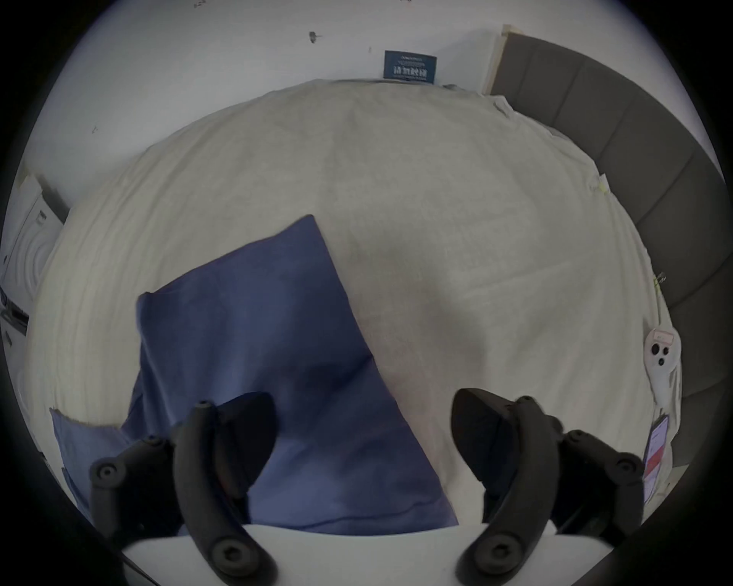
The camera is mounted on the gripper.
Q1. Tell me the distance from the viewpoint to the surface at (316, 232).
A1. Around 15.3 centimeters.

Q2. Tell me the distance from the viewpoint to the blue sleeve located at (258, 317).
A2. Around 12.6 centimeters.

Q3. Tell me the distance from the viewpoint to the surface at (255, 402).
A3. Around 8.3 centimeters.

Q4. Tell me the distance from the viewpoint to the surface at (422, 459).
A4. Around 9.4 centimeters.

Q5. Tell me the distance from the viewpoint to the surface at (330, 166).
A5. Around 19.3 centimeters.

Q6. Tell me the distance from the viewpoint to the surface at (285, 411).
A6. Around 10.4 centimeters.

